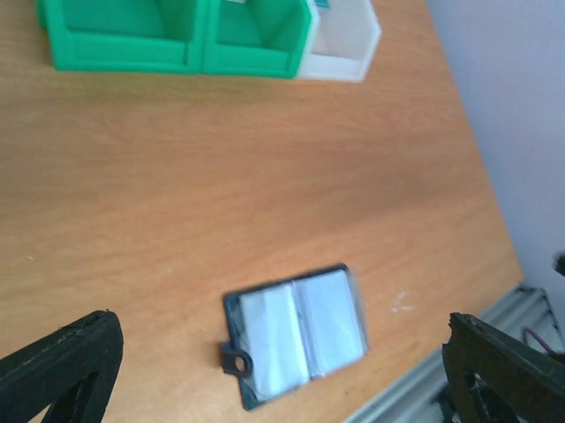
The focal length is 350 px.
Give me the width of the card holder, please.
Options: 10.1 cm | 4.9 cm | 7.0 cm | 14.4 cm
10.1 cm

